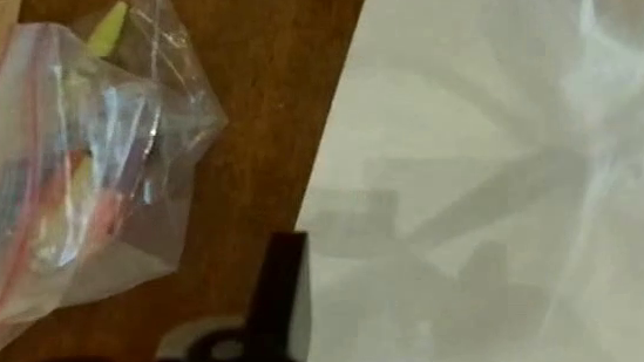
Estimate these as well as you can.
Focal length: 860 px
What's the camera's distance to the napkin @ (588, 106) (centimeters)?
28.1 cm
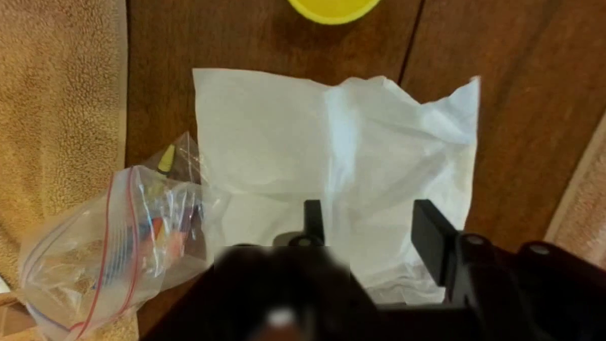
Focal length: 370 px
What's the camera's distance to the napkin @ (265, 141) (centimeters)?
22.1 cm
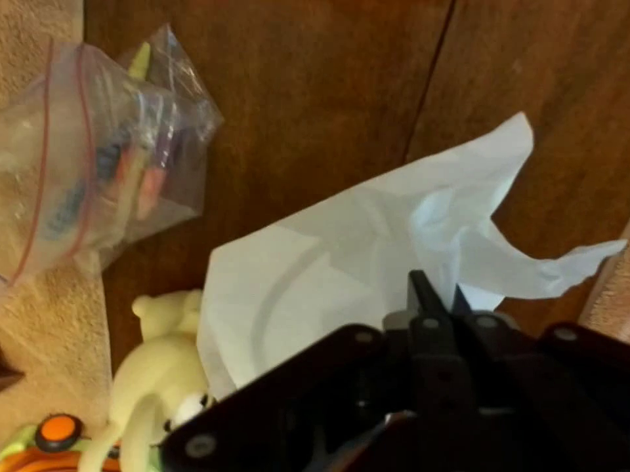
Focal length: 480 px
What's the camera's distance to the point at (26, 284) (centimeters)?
30.9 cm
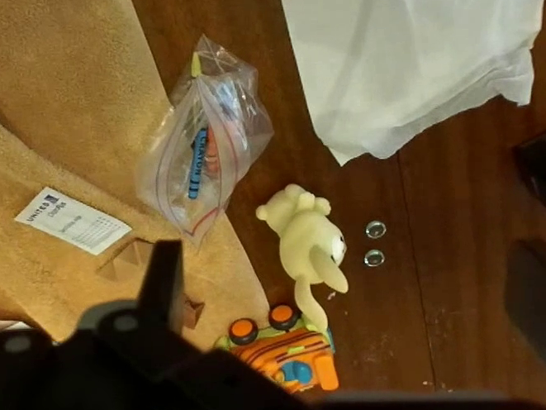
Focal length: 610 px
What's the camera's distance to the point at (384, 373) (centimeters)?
72.1 cm
